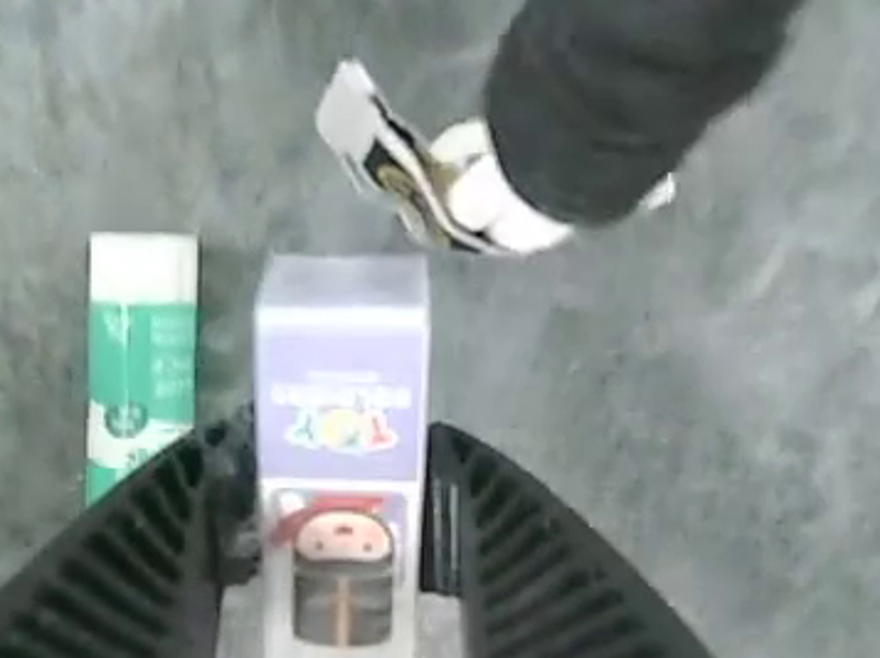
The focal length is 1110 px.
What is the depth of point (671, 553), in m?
0.22
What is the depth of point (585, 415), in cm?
22.2
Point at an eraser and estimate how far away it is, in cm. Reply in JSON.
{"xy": [141, 294], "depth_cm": 19.7}
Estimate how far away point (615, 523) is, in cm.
22.2
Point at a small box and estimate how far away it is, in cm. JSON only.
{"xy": [338, 321], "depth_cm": 11.5}
